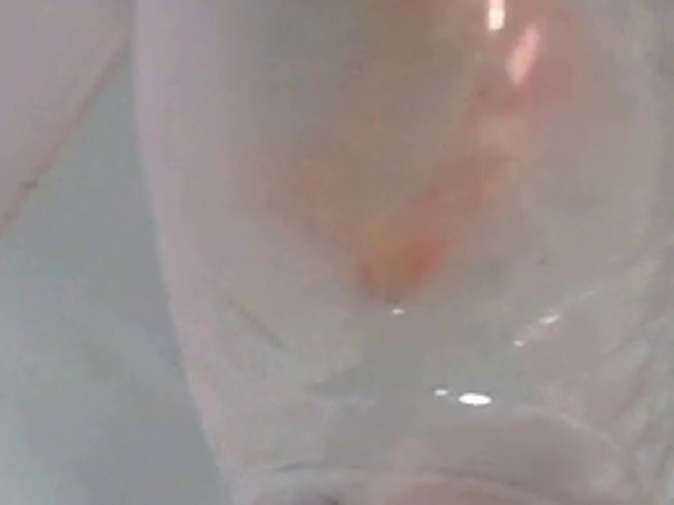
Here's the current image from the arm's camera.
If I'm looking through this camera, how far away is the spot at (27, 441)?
The spot at (27, 441) sits about 56.7 centimetres away.

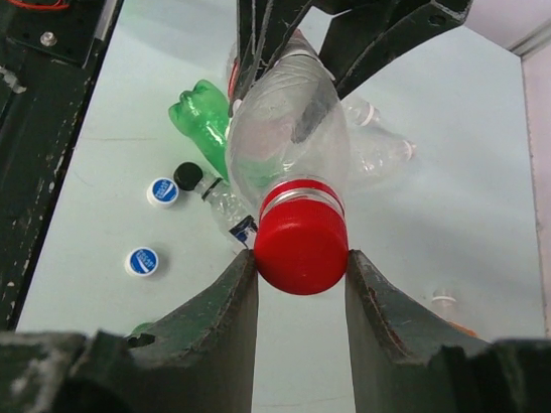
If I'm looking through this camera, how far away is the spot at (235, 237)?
The spot at (235, 237) sits about 44.9 centimetres away.

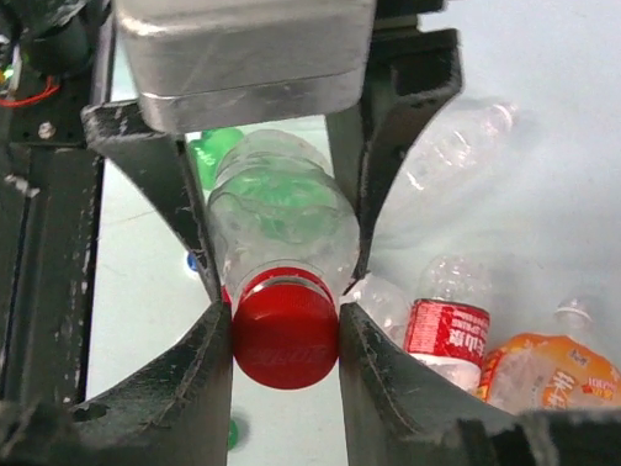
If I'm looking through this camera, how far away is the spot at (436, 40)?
The spot at (436, 40) sits about 14.5 centimetres away.

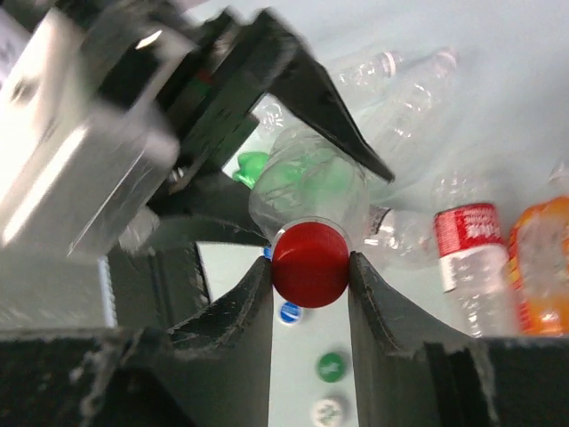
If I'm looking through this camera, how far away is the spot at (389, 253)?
The spot at (389, 253) sits about 39.8 centimetres away.

